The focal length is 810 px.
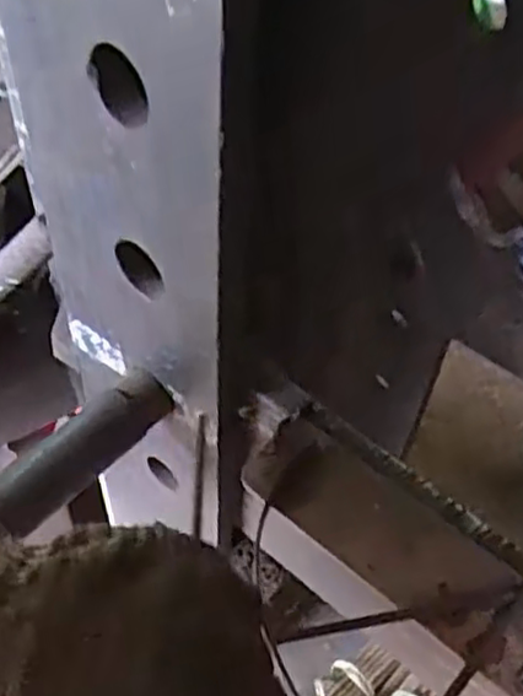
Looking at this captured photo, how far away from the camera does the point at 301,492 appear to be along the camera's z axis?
0.37 m

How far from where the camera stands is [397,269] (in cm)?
73.8

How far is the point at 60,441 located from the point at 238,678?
0.20 m

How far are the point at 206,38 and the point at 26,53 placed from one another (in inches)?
4.55

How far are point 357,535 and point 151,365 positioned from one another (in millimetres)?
161

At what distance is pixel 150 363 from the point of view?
1.502 feet

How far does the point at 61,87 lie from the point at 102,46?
4.0 cm

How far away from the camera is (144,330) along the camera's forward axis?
445 millimetres

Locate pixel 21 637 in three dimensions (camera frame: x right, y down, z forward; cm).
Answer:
(-8.3, 10.0, 26.4)

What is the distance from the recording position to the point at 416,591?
1.153 feet

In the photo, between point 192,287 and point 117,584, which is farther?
point 192,287

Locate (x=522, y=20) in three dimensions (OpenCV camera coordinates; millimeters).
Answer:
(155, -190, 541)

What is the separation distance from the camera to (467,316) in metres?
0.78

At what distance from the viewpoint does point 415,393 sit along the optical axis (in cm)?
81.1

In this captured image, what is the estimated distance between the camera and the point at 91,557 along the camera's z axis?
290 millimetres

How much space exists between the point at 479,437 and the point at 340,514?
131.0 cm

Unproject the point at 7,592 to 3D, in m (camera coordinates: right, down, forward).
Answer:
(-0.092, 0.089, 0.279)

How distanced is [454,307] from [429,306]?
0.02 m

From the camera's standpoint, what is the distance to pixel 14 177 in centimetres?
70.0
